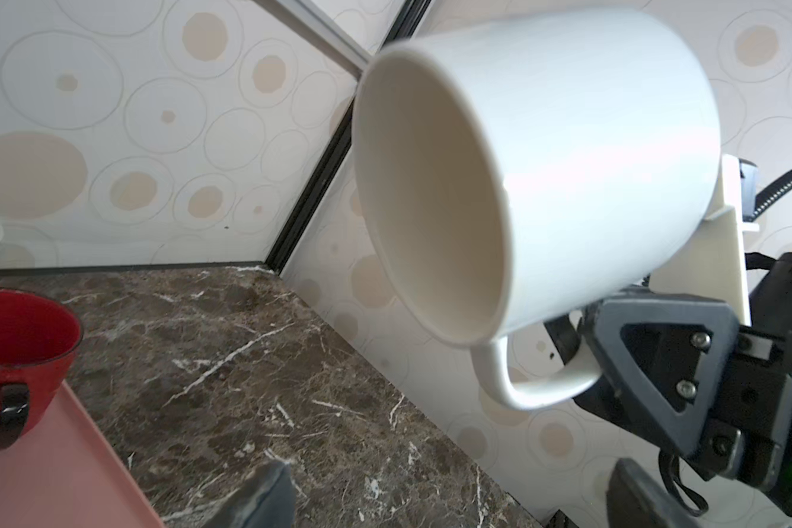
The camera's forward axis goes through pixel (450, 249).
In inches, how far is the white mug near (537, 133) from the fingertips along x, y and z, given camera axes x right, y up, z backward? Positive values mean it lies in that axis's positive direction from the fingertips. (0.8, 3.0, 0.2)
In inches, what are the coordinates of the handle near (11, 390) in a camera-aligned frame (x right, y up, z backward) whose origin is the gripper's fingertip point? (-11.8, -1.5, -7.1)
